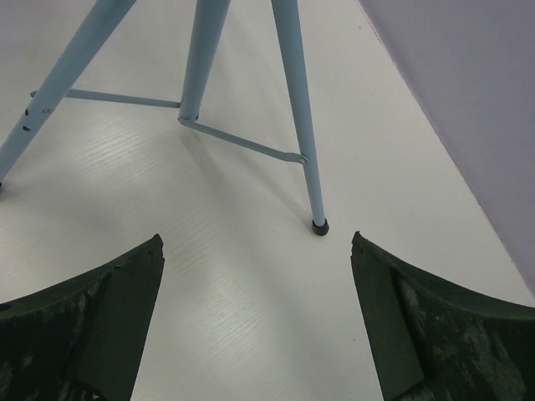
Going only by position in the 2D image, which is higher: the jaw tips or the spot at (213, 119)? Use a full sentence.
In the 2D image, the spot at (213, 119) appears higher than the jaw tips.
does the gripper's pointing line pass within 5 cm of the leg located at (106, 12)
No
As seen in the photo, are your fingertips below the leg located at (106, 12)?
Yes.
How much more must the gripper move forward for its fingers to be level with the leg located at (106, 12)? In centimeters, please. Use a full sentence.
The along-axis distance from the fingertips to the leg located at (106, 12) works out to 9.7 cm.
